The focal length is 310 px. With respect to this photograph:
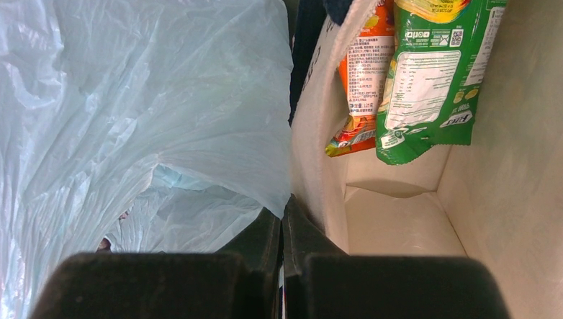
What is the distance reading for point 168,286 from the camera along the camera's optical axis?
3.2 centimetres

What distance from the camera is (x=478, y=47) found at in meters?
0.24

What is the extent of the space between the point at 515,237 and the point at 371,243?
0.12m

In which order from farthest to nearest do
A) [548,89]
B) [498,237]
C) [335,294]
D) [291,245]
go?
[498,237] > [548,89] > [291,245] > [335,294]

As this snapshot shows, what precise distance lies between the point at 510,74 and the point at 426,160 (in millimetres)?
125

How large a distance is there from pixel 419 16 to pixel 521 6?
9.4 centimetres

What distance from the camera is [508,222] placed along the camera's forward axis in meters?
0.22

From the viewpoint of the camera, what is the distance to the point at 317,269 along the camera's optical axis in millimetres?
34

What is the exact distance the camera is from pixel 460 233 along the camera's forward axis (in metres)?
0.30

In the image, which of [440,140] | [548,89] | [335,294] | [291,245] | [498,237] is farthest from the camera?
[440,140]

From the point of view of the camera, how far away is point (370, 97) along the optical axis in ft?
0.82

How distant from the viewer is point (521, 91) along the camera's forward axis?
22.6 cm

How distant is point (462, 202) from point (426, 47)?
171 millimetres

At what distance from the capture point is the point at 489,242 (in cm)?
24.6

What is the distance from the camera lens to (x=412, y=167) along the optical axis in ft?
1.16

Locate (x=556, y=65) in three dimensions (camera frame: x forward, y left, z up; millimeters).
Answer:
(190, -171, 58)

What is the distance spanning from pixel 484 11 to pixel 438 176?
182 millimetres

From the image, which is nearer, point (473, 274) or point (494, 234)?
point (473, 274)

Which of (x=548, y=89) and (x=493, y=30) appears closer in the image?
(x=548, y=89)

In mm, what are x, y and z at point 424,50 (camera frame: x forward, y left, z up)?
(218, -101, 77)

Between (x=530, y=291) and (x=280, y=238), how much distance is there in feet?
0.62

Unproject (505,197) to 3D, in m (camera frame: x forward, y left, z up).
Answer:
(0.234, -0.171, -0.029)

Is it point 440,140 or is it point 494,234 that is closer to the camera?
point 494,234
